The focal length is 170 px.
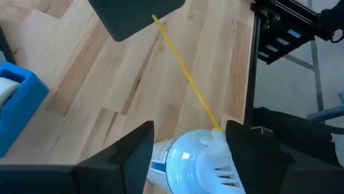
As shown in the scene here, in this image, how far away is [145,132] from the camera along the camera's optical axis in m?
0.085

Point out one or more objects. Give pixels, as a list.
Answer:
- yellow straw (186, 73)

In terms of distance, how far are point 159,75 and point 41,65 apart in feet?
0.607

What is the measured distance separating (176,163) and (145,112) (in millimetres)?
162

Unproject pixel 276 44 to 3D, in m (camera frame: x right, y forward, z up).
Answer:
(0.389, 0.649, 0.205)

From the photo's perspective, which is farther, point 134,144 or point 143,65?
point 143,65

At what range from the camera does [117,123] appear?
27.4 cm

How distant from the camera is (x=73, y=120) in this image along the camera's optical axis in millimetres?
259

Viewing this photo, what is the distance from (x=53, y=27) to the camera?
11.17 inches

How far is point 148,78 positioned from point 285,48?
60.7 centimetres

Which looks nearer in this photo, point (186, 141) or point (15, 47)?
point (186, 141)

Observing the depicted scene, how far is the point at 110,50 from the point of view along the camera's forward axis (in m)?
0.300

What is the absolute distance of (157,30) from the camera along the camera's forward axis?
334 mm

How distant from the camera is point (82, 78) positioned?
27.7 cm

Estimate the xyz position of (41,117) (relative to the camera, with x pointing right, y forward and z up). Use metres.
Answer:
(-0.190, 0.249, -0.027)

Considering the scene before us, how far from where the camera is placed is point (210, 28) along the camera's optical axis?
36.9 cm

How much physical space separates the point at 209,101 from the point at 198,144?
19.2 centimetres

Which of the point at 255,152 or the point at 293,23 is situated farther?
the point at 293,23
